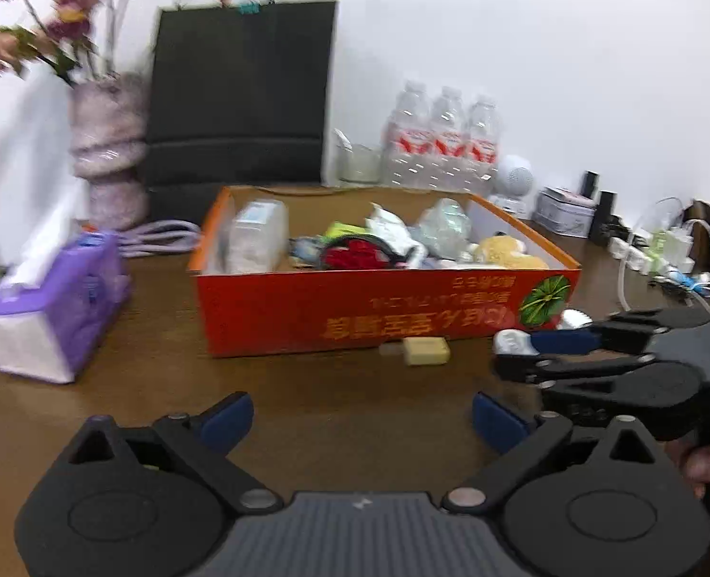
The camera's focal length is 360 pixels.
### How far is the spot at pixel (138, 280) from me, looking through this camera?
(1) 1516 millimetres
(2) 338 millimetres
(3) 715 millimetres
2

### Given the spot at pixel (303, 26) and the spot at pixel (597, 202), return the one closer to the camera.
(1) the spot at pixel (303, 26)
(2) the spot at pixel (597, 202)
1

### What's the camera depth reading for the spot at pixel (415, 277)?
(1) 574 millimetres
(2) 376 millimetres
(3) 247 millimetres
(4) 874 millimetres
3

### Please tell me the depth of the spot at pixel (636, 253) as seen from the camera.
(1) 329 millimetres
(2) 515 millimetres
2

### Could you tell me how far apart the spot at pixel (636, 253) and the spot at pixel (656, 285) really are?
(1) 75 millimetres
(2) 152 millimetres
1

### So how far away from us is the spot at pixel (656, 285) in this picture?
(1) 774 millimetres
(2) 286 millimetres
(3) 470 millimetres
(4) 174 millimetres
3

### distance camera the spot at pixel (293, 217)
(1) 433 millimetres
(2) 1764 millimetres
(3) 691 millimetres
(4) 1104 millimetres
1

